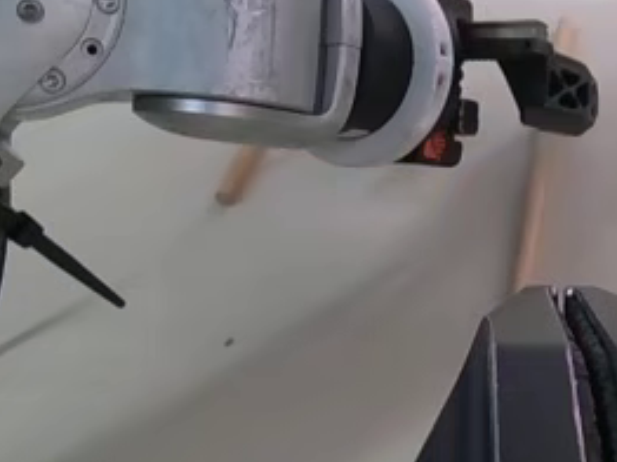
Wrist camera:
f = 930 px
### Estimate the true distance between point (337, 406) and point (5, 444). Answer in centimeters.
11.7

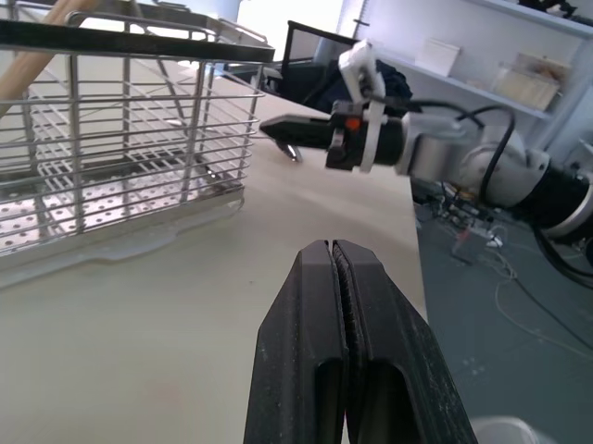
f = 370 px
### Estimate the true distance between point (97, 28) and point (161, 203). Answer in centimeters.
14.7

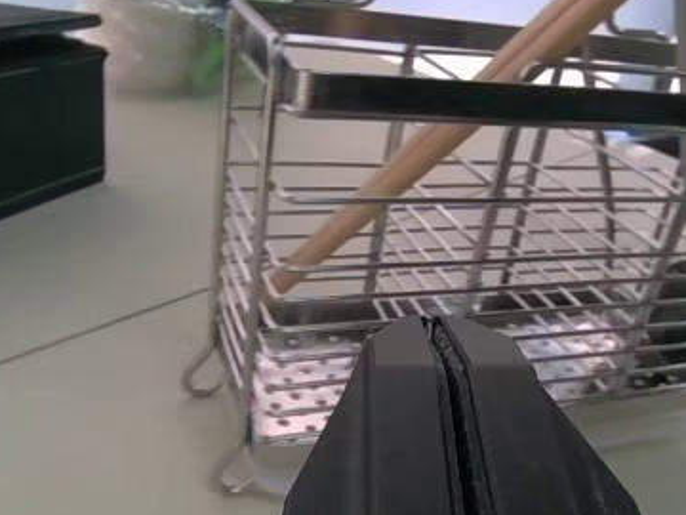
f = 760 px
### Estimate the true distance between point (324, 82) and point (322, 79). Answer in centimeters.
0.1

